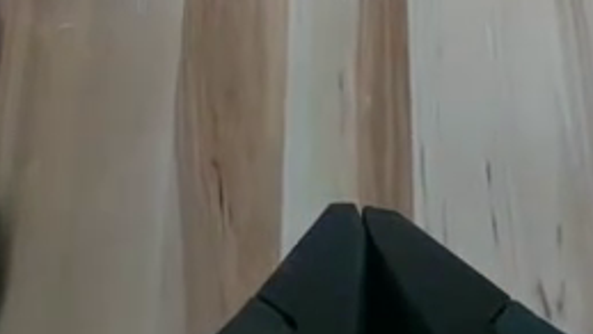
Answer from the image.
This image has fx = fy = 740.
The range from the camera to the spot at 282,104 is 26.1 cm.
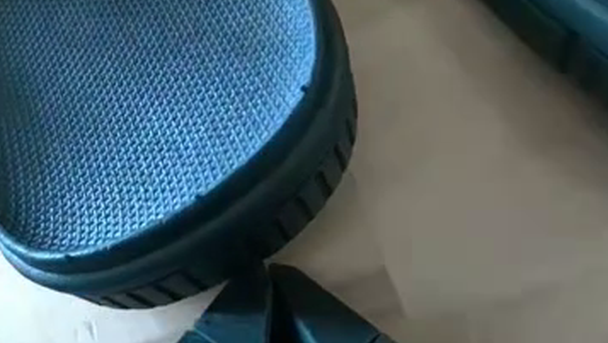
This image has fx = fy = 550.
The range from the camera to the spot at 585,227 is 10.4 cm.
